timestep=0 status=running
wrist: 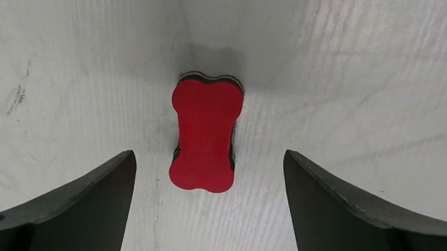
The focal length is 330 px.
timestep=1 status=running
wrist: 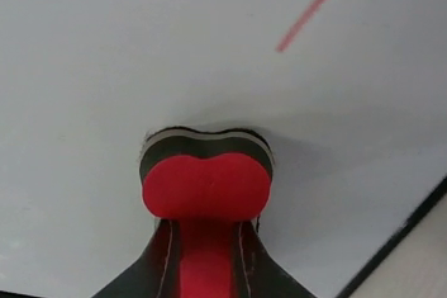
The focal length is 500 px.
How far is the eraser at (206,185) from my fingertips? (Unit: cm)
1.9 centimeters
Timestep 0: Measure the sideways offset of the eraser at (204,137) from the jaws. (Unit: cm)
Left 0.2 centimeters
